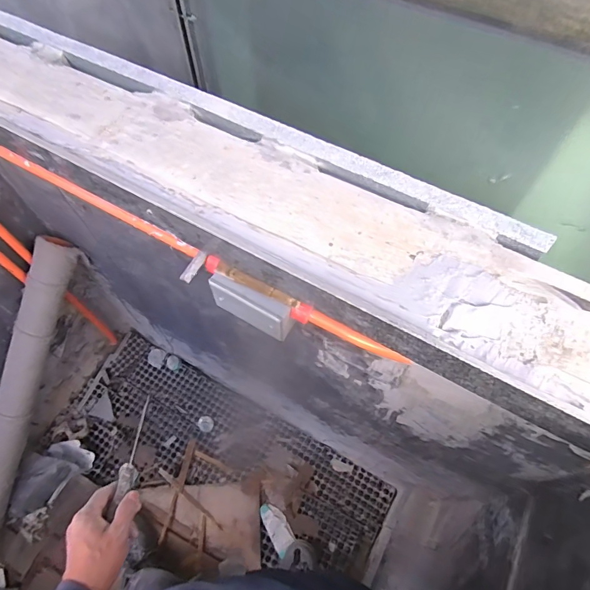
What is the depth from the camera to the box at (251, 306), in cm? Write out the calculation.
Opposite edges: (208, 280), (292, 326)
Real size parallel to the image plane ≈ 13.3 cm
Size in the image = √((292 - 208)² + (326 - 280)²) = 96 px
Focal length ≈ 400 px
Distance = focal length × real size / size in the image = 400 × 13.3 / 96 = 55.4 cm
